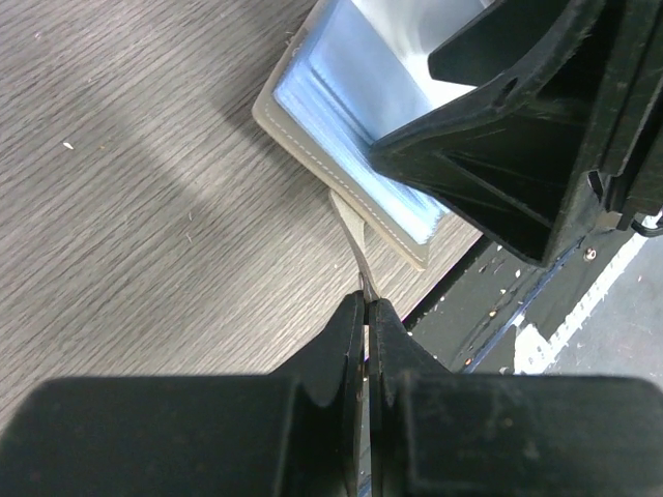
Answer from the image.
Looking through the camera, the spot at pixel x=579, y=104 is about eleven centimetres away.
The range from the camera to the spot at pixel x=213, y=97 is nineteen centimetres.
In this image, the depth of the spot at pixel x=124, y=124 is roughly eighteen centimetres.
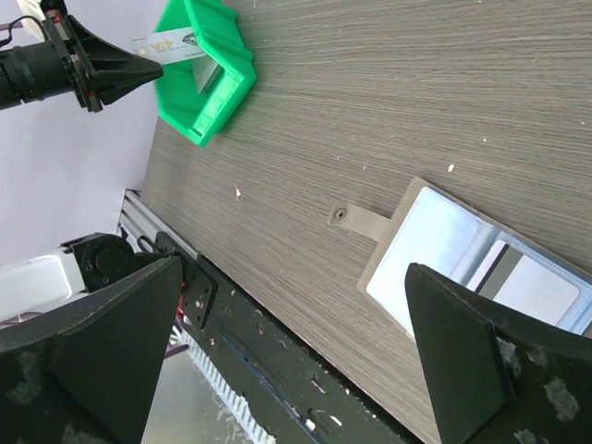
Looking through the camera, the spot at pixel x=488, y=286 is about twenty-five centimetres away.
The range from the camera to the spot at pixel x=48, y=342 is seven centimetres.
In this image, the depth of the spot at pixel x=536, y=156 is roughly twenty-four centimetres.
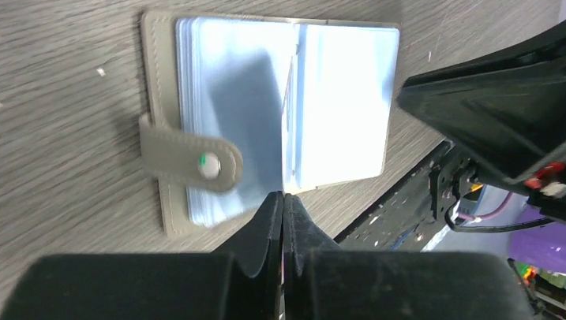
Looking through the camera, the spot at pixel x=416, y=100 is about twenty centimetres away.
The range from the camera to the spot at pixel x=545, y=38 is eighteen centimetres.
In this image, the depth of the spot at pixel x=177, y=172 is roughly thirteen centimetres.
